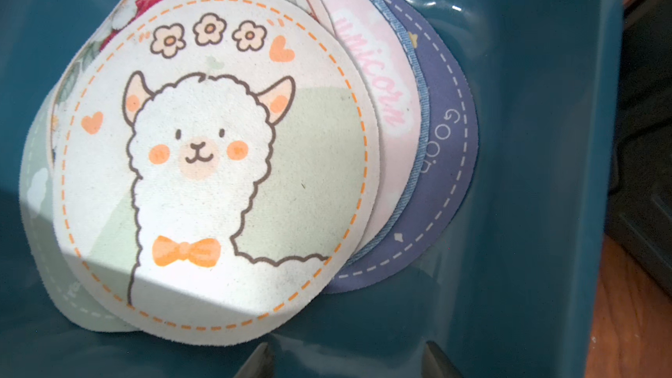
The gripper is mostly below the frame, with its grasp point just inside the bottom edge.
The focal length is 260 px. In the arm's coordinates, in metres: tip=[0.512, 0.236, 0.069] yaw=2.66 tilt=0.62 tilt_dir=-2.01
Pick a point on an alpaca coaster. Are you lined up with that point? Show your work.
Alpaca coaster: pixel (215, 180)
Going straight down, the gripper lands at: (355, 325)
Offset right in the picture ≈ -0.071 m
Offset up in the picture ≈ 0.070 m
Picture right, in the arm's axes = (cos(yaw), sin(yaw)) = (cos(2.66), sin(2.66)) = (-0.886, 0.463)
Picture up, in the arm's axes = (-sin(yaw), cos(yaw)) = (-0.463, -0.886)
Move = offset right × picture right + offset up × picture up = -0.071 × (-0.886, 0.463) + 0.070 × (-0.463, -0.886) = (0.030, -0.095) m
Goal = tip + move = (0.512, 0.236) + (0.030, -0.095) = (0.542, 0.141) m
Length of the move = √(0.030² + (-0.095)²) = 0.100 m
Lined up (within 0.02 m)? 0.100 ≥ 0.02, so no
